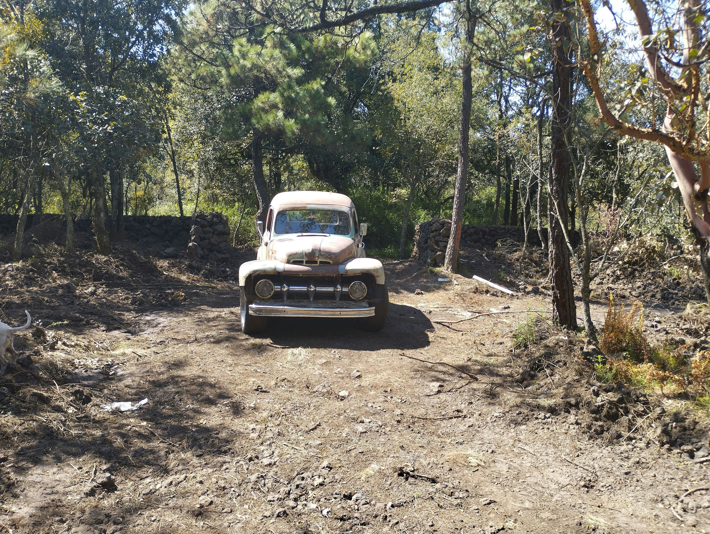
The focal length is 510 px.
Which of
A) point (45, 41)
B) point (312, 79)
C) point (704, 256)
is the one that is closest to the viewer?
point (704, 256)

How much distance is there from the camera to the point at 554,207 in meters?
5.73

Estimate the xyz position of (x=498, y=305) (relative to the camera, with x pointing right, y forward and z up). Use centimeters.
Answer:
(268, 952, -73)

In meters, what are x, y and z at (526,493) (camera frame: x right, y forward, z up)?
(1.10, 3.27, -1.45)

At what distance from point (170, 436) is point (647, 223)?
878 centimetres

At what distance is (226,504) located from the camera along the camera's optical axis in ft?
10.2

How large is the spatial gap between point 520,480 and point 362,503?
111 cm

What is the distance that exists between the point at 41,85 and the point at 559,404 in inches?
379

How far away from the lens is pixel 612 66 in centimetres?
623

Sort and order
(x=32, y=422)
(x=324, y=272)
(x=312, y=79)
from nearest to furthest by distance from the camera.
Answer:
(x=32, y=422), (x=324, y=272), (x=312, y=79)

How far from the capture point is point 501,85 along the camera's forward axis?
54.4 ft

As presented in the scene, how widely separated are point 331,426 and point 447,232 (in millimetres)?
9668

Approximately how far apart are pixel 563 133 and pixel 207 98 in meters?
12.5

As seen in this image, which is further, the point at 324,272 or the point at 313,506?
the point at 324,272

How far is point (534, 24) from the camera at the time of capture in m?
6.73

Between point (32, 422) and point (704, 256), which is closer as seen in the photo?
point (32, 422)

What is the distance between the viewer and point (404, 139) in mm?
16531

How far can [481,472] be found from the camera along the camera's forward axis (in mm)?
3545

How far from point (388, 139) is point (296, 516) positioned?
14.9m

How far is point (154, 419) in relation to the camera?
13.8 feet

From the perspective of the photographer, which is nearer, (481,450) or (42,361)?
(481,450)

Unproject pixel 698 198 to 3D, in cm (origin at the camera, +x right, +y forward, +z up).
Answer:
(270, 402, 54)

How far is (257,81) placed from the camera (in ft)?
47.3
